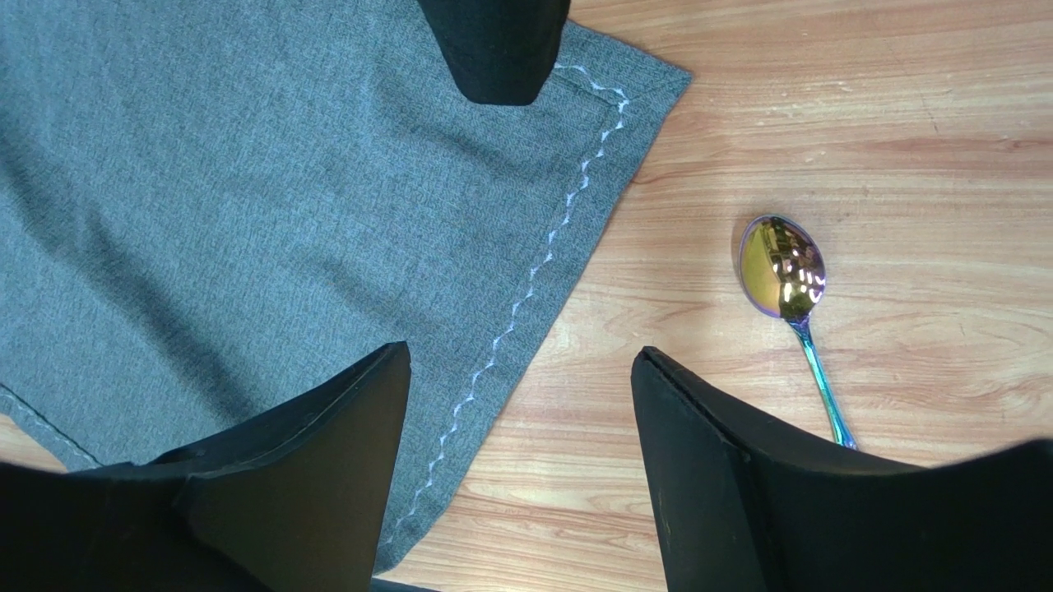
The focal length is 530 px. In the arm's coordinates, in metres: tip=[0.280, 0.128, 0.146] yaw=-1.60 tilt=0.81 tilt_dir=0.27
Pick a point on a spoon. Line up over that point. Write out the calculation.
Spoon: at (782, 265)
Going straight down, the gripper lands at: (598, 298)
Offset right in the picture ≈ 0.083 m
Offset up in the picture ≈ 0.018 m
Picture right, in the arm's axes = (cos(yaw), sin(yaw)) = (cos(-1.60), sin(-1.60)) = (-0.029, -1.000)
Picture up, in the arm's axes = (-sin(yaw), cos(yaw)) = (1.000, -0.029)
Move = offset right · picture right + offset up · picture up = 0.083 · (-0.029, -1.000) + 0.018 · (1.000, -0.029) = (0.016, -0.084) m
Goal = tip + move = (0.280, 0.128) + (0.016, -0.084) = (0.296, 0.044) m
Distance to move = √(0.016² + (-0.084)²) = 0.086 m
Lined up to begin with (within 0.02 m)? 0.086 ≥ 0.02, so no
